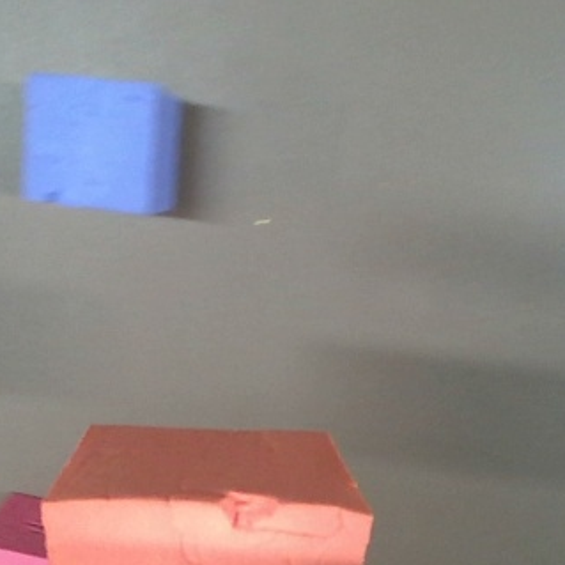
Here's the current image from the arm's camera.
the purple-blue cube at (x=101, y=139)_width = 8 centimeters
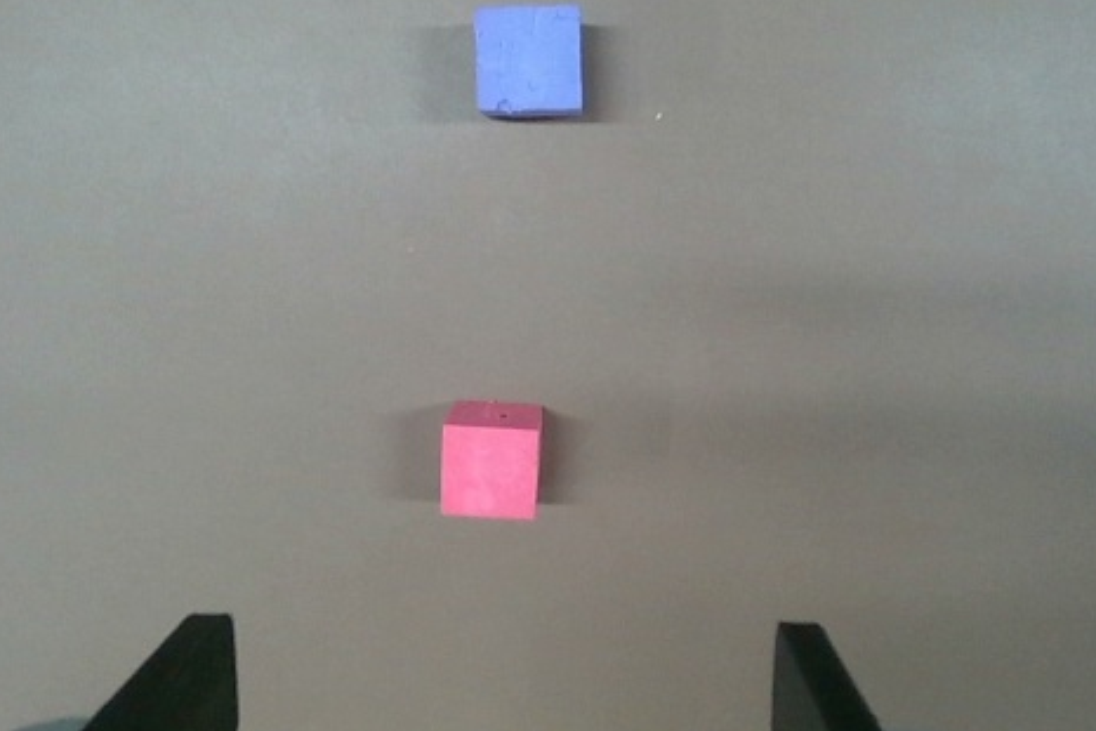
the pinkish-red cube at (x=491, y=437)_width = 6 centimeters
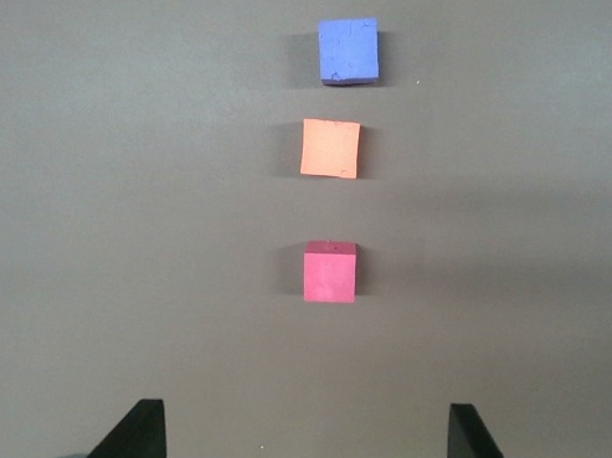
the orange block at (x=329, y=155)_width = 6 centimeters
